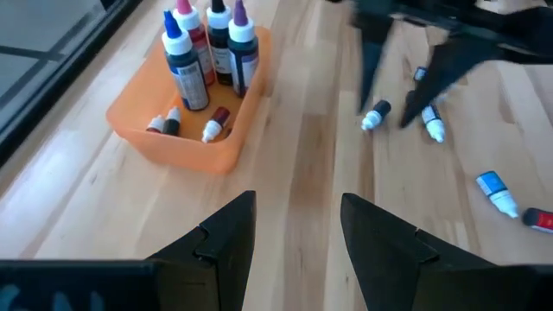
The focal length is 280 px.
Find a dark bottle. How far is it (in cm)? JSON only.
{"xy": [243, 40], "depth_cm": 29.7}
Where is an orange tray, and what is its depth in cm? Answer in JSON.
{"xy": [149, 96], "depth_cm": 32.9}
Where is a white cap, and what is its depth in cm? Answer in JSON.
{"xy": [219, 18], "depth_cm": 30.5}
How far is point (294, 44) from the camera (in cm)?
43.5
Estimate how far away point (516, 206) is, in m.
0.274
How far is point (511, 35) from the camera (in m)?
0.193
